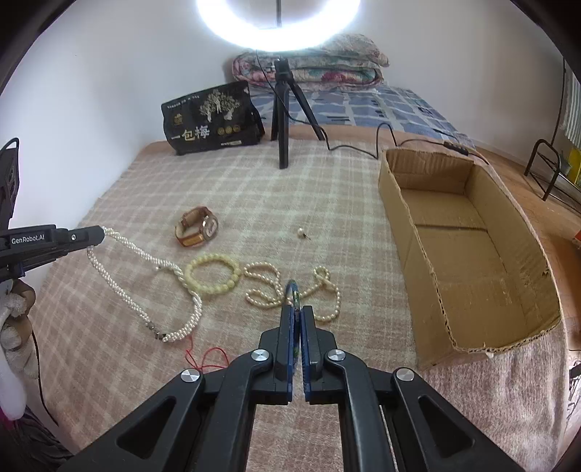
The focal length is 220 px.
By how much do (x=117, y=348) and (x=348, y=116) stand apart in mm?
750

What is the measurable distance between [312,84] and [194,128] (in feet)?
2.451

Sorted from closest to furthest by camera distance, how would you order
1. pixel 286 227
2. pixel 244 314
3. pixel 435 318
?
pixel 435 318, pixel 244 314, pixel 286 227

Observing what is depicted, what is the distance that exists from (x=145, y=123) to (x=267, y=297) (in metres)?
0.699

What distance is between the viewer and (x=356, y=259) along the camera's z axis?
225 millimetres

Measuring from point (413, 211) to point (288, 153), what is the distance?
251 millimetres

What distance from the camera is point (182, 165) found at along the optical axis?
42.4 cm

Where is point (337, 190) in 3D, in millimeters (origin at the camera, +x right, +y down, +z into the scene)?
(64, -88, 304)

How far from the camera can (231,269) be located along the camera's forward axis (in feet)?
0.767

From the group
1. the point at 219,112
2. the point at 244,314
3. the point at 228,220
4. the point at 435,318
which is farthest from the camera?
the point at 219,112

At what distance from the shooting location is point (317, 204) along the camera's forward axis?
28.7 cm

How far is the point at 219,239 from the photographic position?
26.4cm

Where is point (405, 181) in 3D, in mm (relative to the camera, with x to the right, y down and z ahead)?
(161, -101, 279)

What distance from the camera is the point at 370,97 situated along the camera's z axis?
763mm

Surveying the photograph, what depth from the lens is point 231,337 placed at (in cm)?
18.6

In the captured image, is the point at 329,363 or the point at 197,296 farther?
the point at 197,296

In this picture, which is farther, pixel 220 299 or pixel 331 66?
pixel 331 66

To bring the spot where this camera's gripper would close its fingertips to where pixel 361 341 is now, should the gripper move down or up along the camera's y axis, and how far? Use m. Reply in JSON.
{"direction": "down", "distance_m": 0.039}

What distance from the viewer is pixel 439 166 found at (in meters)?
0.255

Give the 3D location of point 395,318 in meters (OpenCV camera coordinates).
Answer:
(0.093, 0.060, 0.181)

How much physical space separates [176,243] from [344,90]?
1035 millimetres

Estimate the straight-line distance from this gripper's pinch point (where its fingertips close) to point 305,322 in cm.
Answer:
2.8

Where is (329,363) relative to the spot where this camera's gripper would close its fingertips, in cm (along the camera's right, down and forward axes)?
(1.3, 0.4, -5.5)

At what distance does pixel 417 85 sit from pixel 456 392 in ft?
5.491

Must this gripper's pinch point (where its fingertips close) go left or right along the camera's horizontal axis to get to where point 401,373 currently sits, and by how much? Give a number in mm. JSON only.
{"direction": "right", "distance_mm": 38}

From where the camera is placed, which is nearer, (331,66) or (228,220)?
(228,220)

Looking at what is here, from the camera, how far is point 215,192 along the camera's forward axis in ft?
1.093
